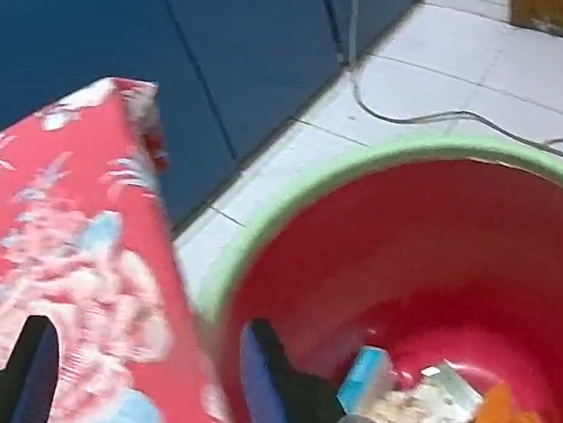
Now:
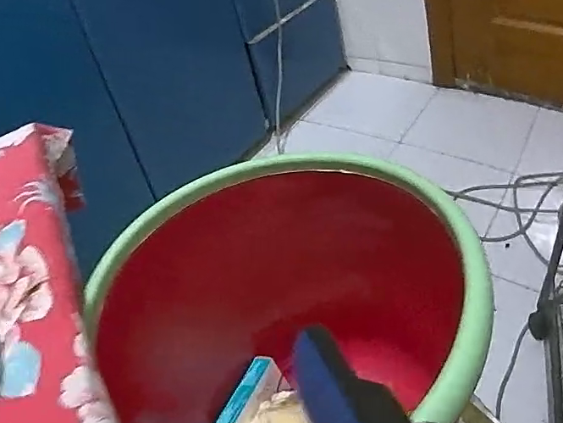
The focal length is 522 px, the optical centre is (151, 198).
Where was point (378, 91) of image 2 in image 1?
[453, 27]
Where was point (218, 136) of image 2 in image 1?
[292, 73]
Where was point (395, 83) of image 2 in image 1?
[471, 20]
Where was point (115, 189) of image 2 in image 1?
[186, 132]
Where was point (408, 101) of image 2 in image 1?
[485, 40]
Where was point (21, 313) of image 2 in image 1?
[129, 349]
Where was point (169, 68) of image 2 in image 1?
[241, 0]
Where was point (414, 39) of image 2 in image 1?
out of view
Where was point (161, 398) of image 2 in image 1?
hidden
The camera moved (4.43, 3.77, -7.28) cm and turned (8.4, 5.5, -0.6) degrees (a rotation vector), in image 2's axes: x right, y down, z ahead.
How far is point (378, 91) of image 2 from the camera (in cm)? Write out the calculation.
Same point in image 1: (453, 27)
Lens distortion: too large to triangulate
Depth ≈ 133.6 cm
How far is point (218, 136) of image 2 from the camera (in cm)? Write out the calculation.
Same point in image 1: (292, 73)
Lens distortion: too large to triangulate
Depth ≈ 119.2 cm
